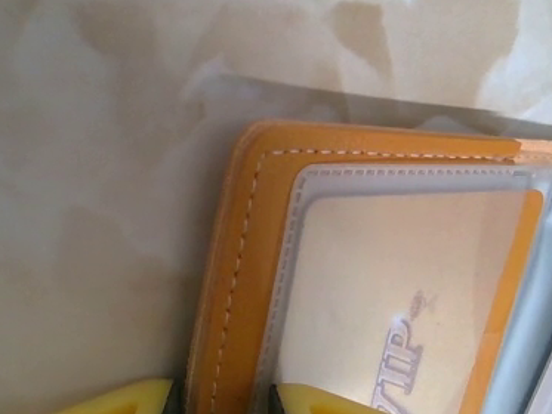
What's the distance from my viewpoint to point (x=185, y=286)?
=> 3.4 in
Seen from the camera, which is farther off, point (x=474, y=5) or point (x=182, y=46)?
=> point (x=474, y=5)
What's the distance to point (x=190, y=27) from the camera position?
=> 2.8 in
